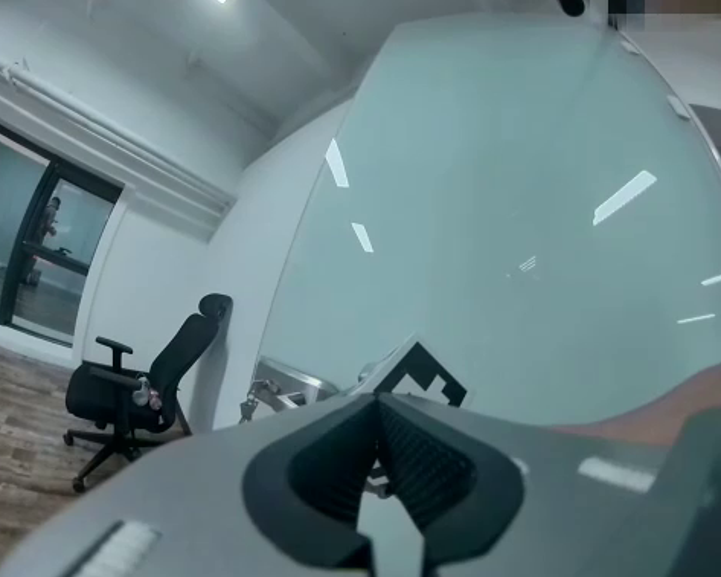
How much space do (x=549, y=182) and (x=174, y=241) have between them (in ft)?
8.908

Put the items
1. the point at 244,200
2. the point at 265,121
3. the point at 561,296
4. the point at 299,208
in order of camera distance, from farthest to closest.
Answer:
the point at 265,121 → the point at 244,200 → the point at 299,208 → the point at 561,296

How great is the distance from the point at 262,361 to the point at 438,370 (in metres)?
0.293

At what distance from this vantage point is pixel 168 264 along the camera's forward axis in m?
1.898

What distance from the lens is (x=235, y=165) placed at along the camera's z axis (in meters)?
2.210

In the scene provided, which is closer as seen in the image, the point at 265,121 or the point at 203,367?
the point at 203,367

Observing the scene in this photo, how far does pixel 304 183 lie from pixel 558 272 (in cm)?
120.5

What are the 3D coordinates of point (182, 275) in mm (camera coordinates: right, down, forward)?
(-1765, -120, 1995)

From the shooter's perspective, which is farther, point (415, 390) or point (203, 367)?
point (203, 367)

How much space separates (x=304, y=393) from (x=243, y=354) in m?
0.889

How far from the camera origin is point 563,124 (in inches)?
11.87

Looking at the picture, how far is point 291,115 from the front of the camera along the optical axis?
2.320 m

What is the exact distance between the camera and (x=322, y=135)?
126.1 centimetres

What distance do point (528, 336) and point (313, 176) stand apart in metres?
1.184

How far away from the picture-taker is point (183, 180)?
70.69 inches

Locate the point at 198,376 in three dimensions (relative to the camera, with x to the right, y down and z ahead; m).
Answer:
(-1.100, 0.592, 1.357)

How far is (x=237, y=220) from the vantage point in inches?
68.49

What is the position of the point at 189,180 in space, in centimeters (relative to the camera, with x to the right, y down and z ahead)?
(-161.5, -98.9, 179.4)

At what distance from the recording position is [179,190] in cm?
185.1

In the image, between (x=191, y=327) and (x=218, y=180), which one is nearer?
(x=191, y=327)

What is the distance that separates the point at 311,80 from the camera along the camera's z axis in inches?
73.08

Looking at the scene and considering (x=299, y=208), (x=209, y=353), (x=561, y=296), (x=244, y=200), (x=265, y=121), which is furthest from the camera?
(x=265, y=121)

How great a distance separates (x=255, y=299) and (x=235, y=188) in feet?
5.843
